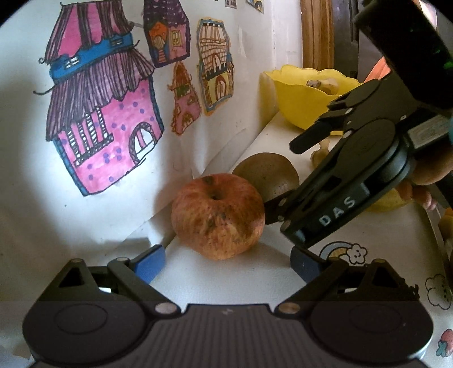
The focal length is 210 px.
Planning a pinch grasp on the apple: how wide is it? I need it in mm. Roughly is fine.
64 mm
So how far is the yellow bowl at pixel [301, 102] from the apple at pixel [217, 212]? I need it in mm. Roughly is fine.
266 mm
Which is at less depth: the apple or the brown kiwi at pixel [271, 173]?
the apple
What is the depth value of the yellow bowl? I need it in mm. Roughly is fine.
300 mm
